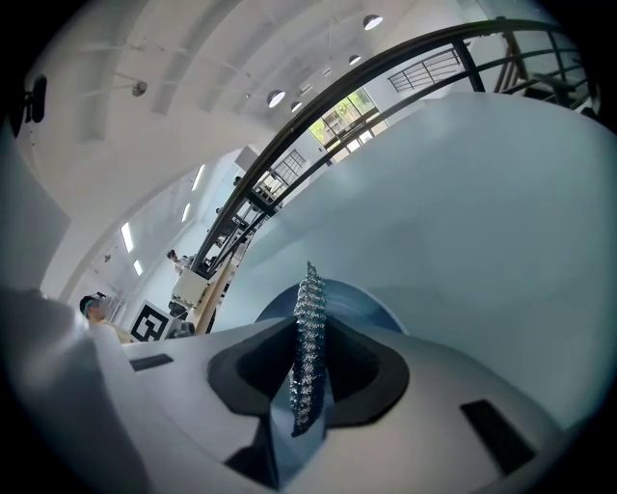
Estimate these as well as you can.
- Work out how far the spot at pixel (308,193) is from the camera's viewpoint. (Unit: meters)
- Roughly 0.571 m from the viewpoint.
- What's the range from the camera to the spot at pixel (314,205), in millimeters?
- About 446 mm.
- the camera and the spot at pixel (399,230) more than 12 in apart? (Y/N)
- N
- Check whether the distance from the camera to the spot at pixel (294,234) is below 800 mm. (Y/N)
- Y
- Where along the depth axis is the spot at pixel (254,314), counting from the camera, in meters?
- The spot at pixel (254,314) sits about 0.309 m away.
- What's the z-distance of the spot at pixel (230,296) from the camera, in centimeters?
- Its depth is about 50.3 cm.
